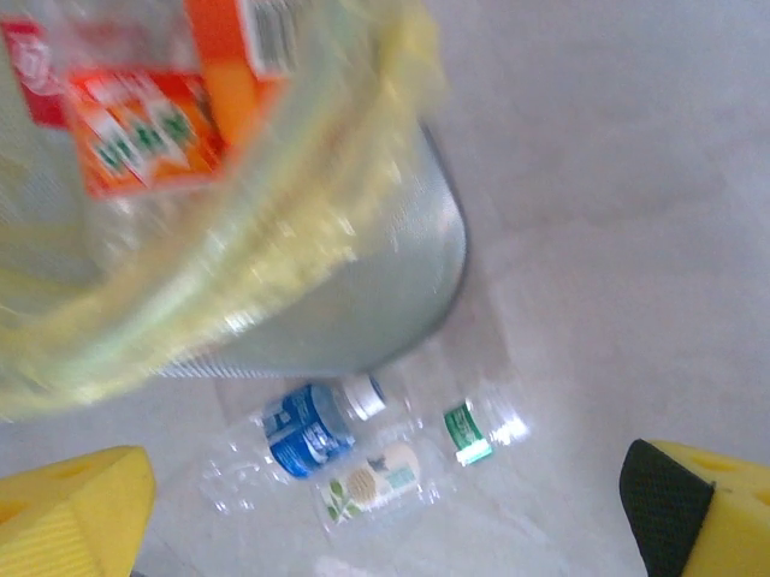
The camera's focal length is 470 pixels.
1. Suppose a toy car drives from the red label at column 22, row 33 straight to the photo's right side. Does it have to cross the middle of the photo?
yes
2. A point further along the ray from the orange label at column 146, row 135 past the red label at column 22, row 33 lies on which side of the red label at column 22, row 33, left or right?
left
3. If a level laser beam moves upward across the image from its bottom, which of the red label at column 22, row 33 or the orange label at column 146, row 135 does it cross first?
the orange label
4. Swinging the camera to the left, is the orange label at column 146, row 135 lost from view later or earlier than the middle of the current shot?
later
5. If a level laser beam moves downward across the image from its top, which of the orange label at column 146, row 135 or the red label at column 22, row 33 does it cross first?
the red label
